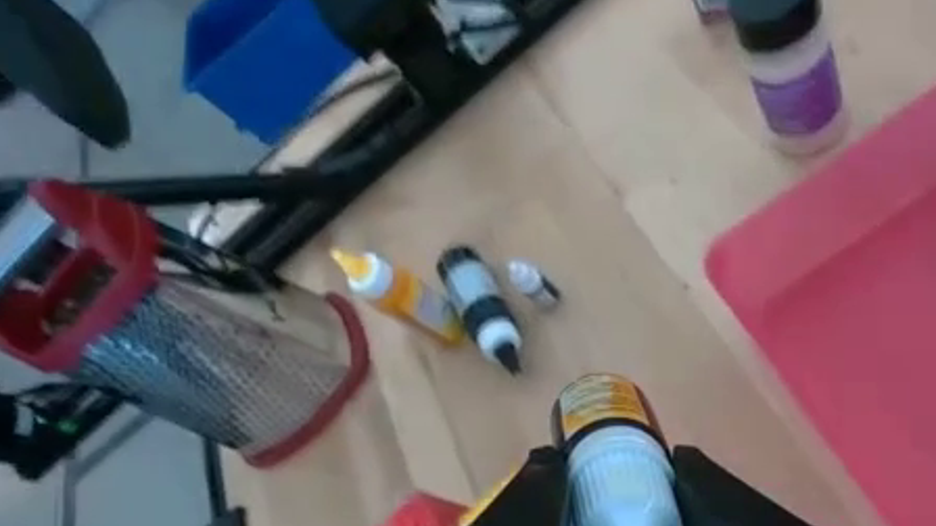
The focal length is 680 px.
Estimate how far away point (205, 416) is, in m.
0.519
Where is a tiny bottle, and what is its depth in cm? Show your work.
Pixel: (763, 11)
Endpoints: (750, 74), (833, 52)
Size in pixels = √((833 - 750)² + (74 - 52)²) = 86 px
Real size ≈ 4.4 cm
Depth = focal length · real size / size in pixels = 680 · 4.4 / 86 = 34.8 cm
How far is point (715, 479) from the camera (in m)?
0.091
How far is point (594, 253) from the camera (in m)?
0.478
